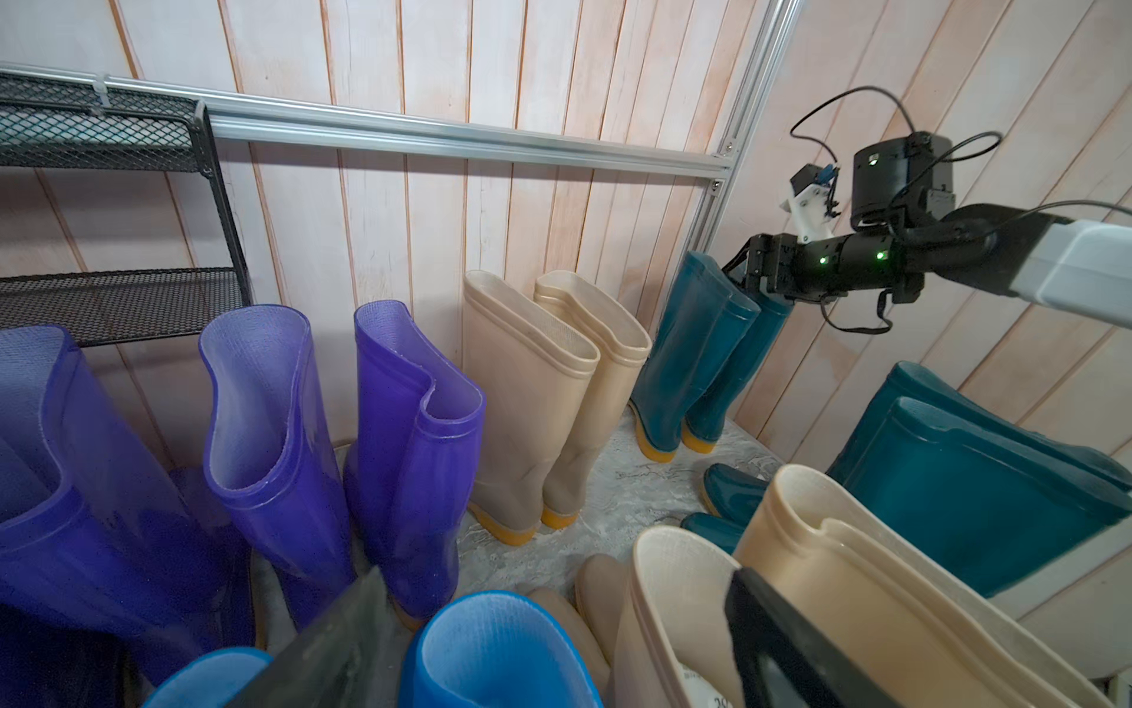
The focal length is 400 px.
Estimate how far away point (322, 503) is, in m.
0.241
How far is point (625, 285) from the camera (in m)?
0.745
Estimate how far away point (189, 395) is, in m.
0.429
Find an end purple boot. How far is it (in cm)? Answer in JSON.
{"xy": [414, 453], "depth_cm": 25.1}
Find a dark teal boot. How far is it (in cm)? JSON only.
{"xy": [709, 313], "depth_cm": 49.0}
